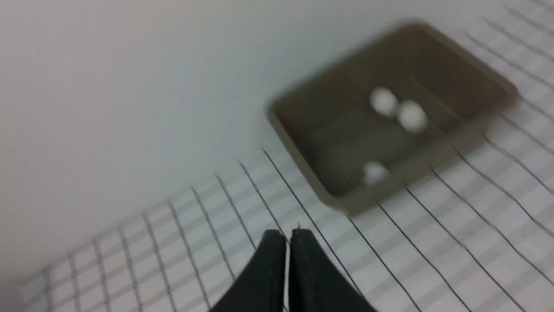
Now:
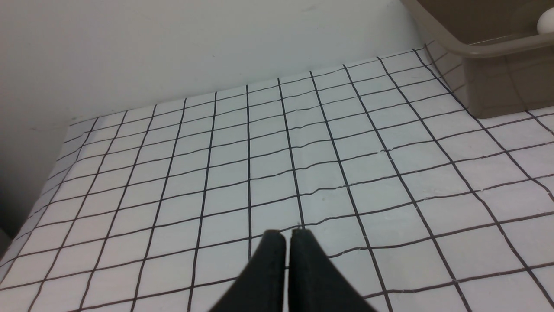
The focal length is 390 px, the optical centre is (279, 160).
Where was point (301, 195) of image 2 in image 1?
out of view
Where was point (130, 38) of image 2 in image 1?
[57, 209]
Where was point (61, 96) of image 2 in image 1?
[6, 269]
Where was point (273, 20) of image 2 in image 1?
[178, 156]
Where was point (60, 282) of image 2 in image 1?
out of view
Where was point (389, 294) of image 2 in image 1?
out of view
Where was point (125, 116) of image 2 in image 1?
[73, 264]
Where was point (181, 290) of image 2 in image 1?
out of view
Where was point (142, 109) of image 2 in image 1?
[85, 252]
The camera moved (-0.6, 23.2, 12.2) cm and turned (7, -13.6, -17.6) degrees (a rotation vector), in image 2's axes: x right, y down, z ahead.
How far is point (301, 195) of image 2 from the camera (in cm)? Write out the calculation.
Same point in image 1: out of view, so can't triangulate
Depth by eye ~ 36.2 cm
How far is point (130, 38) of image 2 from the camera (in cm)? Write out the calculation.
Same point in image 1: (57, 209)
Lens distortion: small
With the camera's turn undone = (57, 209) rotated by (-7, 13.6, 17.6) degrees = (153, 200)
Parallax in y = 200 - 38 = 162 px
Pixels from centre = 200 - 160 = 40 px
Depth = (focal length * move down - pixels from centre * move ahead) / parallax = (390 * 23.2 - 40 * 12.2) / 162 = (9048 - 488) / 162 = 8560 / 162 = 52.8 cm
